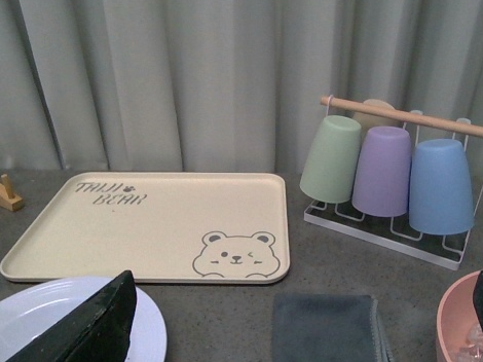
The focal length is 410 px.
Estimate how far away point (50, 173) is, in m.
0.78
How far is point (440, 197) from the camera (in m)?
0.51
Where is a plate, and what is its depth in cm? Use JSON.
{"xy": [22, 317], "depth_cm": 43.8}
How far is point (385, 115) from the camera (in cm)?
57.4
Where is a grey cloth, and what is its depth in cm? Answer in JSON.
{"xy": [332, 356], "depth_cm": 42.0}
